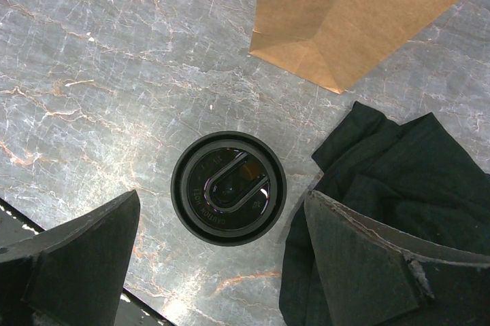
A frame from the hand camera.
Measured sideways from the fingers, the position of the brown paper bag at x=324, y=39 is 9 cm to the right.
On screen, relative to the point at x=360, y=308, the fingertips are higher.
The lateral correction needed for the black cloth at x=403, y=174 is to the right.
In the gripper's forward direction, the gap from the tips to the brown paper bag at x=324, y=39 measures 17 cm.
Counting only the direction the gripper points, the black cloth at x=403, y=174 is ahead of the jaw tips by 10 cm.
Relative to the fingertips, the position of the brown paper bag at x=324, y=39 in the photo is higher.
